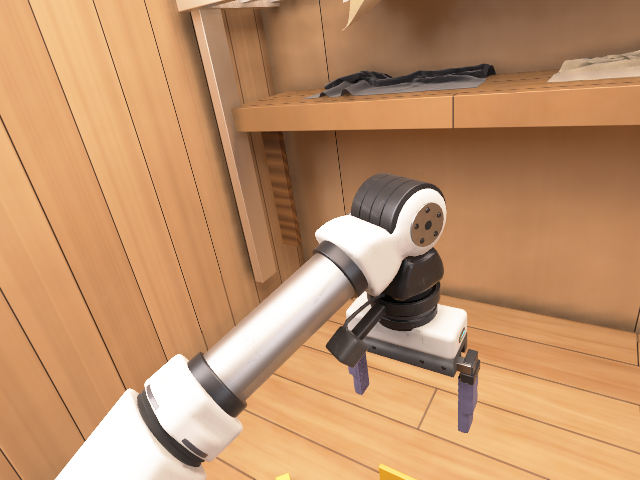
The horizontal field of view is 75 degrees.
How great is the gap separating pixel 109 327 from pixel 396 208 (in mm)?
834

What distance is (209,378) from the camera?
0.936ft

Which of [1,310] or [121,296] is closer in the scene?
[1,310]

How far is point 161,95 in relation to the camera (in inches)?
37.89

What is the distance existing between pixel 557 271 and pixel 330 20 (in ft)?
2.907

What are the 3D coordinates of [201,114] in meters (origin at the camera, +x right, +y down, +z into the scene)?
(-0.305, -0.323, 1.065)

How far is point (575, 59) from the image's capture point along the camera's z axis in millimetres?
816

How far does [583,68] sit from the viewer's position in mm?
787

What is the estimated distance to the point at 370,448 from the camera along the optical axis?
0.819 m

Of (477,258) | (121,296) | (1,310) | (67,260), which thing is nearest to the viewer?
(1,310)

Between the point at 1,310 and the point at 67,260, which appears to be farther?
the point at 67,260

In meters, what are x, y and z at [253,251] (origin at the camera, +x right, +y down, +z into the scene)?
(-0.195, 0.034, 1.216)

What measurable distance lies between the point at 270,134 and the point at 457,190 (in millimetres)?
536

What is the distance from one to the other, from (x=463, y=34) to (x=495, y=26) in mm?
69

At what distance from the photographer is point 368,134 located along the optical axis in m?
1.185

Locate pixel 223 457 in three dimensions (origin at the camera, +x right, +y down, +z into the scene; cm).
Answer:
(-19.7, 44.5, 84.7)

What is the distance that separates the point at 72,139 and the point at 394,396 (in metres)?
0.859

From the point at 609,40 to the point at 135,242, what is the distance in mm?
1083

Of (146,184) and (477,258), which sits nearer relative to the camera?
(146,184)

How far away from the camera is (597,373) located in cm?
90.6

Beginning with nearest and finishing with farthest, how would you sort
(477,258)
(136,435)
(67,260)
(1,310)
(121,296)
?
(136,435)
(1,310)
(67,260)
(121,296)
(477,258)

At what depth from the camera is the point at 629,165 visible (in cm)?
88.8

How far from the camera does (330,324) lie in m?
1.193
